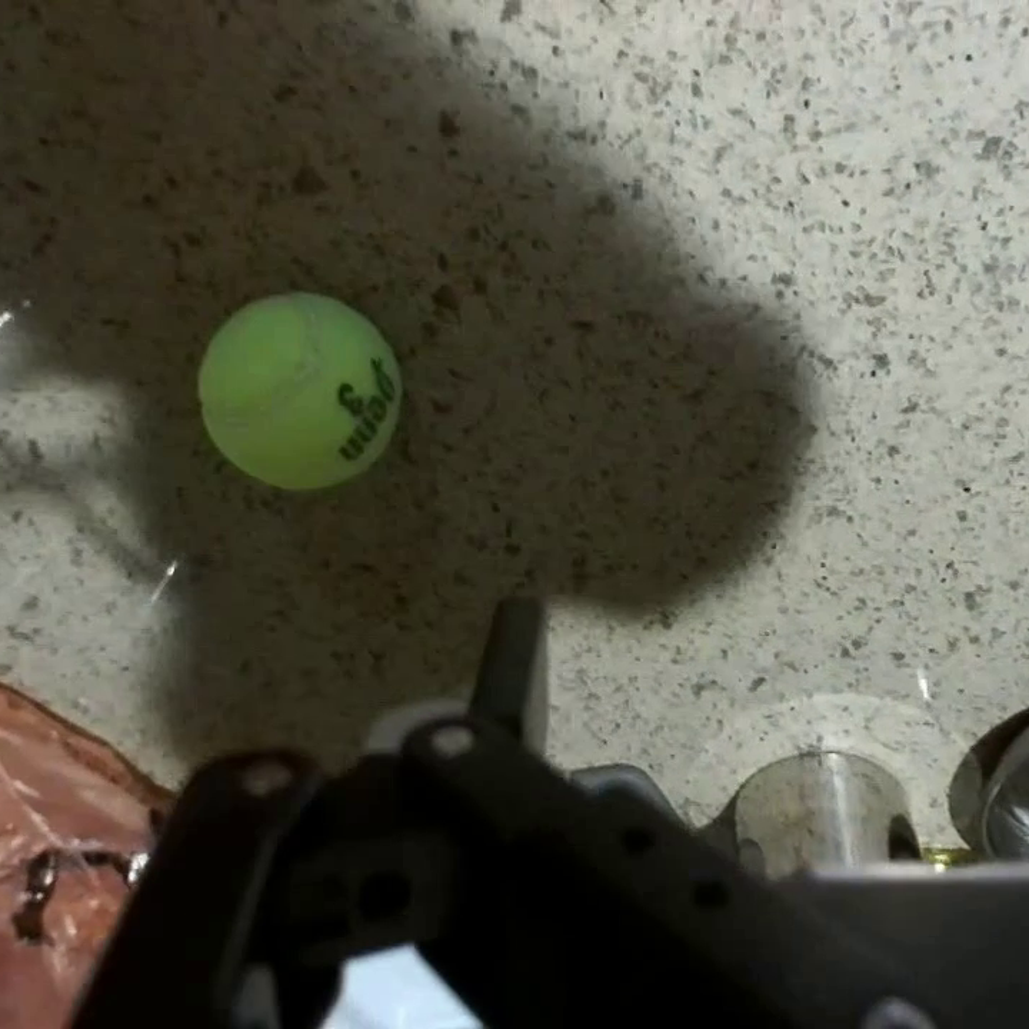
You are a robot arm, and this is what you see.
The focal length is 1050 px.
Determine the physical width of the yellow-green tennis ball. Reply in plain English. The yellow-green tennis ball is approximately 65mm in width.
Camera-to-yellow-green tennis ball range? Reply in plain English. The yellow-green tennis ball is at a depth of 335mm.
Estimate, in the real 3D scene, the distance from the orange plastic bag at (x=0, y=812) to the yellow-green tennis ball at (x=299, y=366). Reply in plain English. The straight-line distance between the orange plastic bag at (x=0, y=812) and the yellow-green tennis ball at (x=299, y=366) is 286mm.
